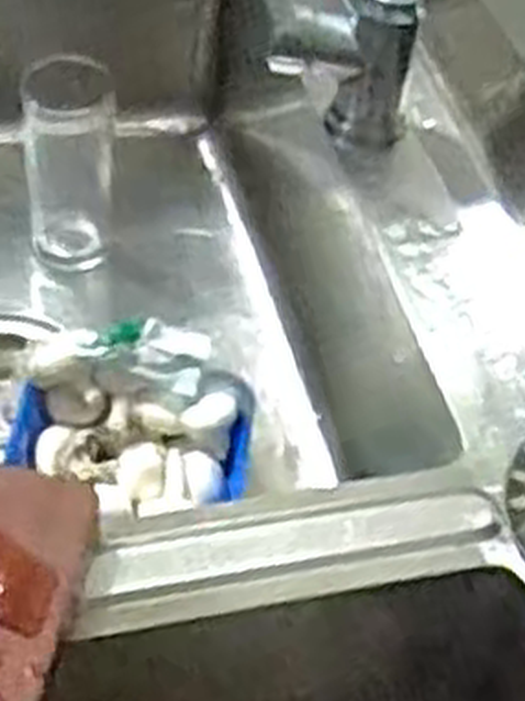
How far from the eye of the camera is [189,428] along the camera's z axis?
2.401 ft

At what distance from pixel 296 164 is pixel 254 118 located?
54 millimetres

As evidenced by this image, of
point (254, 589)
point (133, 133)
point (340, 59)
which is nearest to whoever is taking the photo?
point (254, 589)

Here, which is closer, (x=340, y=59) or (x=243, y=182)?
(x=340, y=59)

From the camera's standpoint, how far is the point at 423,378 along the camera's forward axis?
0.853m

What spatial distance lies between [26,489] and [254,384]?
0.279 meters

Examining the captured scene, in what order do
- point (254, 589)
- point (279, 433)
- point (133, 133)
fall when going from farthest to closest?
point (133, 133) > point (279, 433) > point (254, 589)

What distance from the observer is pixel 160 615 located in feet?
1.685

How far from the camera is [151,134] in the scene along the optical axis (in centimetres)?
96.3

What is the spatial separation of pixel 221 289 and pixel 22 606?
0.406 meters

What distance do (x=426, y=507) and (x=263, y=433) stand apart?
0.786ft

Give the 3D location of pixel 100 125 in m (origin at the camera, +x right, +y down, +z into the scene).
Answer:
(-0.127, -0.176, 0.952)

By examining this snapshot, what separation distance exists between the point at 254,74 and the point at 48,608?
58.7 cm

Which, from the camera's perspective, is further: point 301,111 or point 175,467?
point 301,111

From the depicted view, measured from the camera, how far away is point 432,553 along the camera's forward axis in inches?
21.23

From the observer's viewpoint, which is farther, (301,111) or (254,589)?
(301,111)

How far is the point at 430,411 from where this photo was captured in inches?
33.76

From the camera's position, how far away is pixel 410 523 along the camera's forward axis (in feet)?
1.831

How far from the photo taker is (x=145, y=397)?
729 millimetres

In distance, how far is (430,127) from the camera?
0.723 metres

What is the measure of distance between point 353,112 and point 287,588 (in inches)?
11.78

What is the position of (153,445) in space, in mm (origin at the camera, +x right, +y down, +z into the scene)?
(-65, 55, 739)

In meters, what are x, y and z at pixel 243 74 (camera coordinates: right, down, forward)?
(-0.015, -0.221, 0.970)
